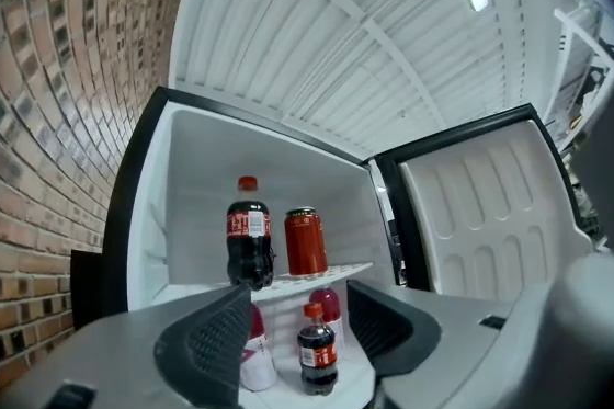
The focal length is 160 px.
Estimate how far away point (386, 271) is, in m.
0.286
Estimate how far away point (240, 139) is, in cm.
20.6
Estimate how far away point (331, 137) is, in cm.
254.0
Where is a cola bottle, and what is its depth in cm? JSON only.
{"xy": [249, 216], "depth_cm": 20.6}
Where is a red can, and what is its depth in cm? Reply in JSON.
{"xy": [305, 248], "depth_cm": 25.7}
